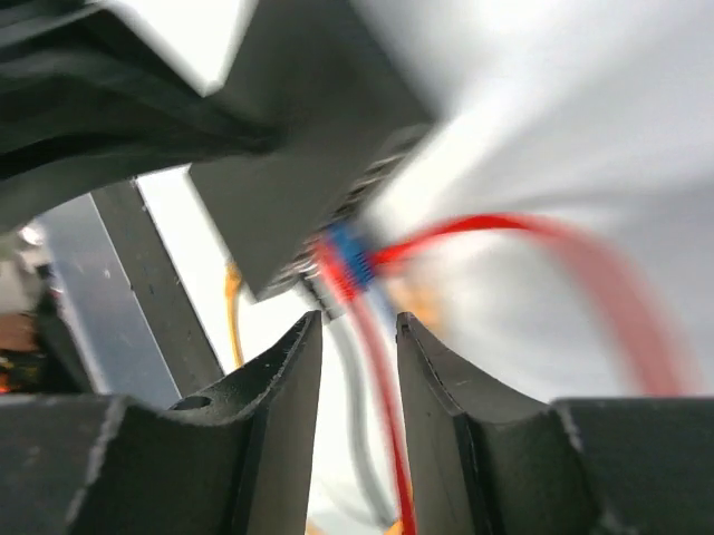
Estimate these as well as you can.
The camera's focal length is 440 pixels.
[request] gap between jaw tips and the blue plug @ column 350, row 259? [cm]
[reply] 7.2
